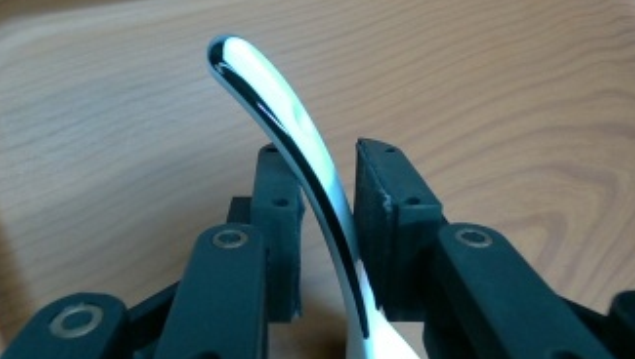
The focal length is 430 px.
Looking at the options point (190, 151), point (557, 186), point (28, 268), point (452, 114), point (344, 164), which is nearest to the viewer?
point (28, 268)

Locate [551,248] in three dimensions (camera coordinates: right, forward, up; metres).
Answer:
(0.100, 0.185, -0.030)

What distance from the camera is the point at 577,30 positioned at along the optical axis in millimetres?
237

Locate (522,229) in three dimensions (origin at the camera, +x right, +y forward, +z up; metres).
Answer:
(0.084, 0.179, -0.021)

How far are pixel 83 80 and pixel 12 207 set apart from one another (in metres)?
0.037

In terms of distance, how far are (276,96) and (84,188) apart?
0.199 ft

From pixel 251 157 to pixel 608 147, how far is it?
0.639 feet

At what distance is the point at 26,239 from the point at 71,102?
3.6 centimetres

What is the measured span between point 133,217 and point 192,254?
1.94 inches

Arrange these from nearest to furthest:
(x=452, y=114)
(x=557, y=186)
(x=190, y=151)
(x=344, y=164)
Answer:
(x=190, y=151), (x=344, y=164), (x=452, y=114), (x=557, y=186)

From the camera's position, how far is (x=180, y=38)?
127 millimetres

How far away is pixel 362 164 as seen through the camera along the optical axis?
9.7 cm

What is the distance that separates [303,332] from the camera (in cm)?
12.5

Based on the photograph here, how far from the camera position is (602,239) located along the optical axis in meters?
0.203

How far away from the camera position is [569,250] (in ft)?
0.624

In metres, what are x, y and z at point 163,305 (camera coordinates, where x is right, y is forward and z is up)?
(-0.025, 0.068, -0.021)

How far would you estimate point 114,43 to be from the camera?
0.117 meters

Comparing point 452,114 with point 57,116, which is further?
point 452,114

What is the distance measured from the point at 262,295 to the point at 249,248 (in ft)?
0.037

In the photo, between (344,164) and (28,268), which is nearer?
(28,268)

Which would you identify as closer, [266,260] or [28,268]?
[266,260]

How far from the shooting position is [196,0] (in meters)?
0.131

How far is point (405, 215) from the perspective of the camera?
0.255 feet
